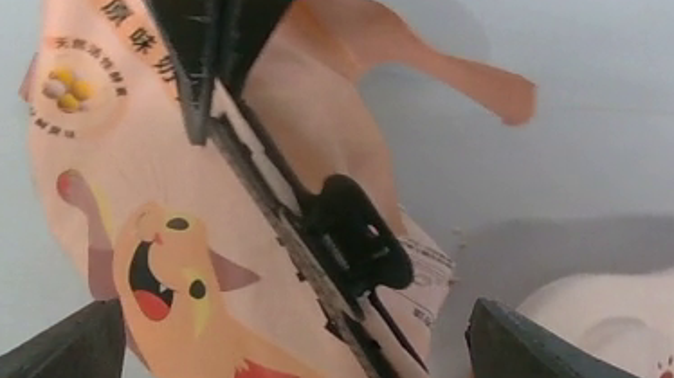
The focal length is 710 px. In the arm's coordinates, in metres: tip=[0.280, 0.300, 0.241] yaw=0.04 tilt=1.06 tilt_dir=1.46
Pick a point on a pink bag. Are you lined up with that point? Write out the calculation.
Pink bag: at (154, 218)
Spot straight below the gripper: (215, 316)
Offset right in the picture ~ -0.021 m
Offset up in the picture ~ 0.035 m
Picture right, in the arm's axes = (cos(yaw), sin(yaw)) = (cos(0.04), sin(0.04)) = (0.999, 0.040)
Picture up, in the arm's axes = (-sin(yaw), cos(yaw)) = (-0.040, 0.999)
Move = offset right * picture right + offset up * picture up = -0.021 * (0.999, 0.040) + 0.035 * (-0.040, 0.999) = (-0.022, 0.034) m
New position = tip + move = (0.280, 0.300) + (-0.022, 0.034) = (0.258, 0.334) m
Length of the move = sqrt((-0.022)**2 + 0.034**2) = 0.040 m
Lined up (within 0.02 m)? 0.040 >= 0.02, so no
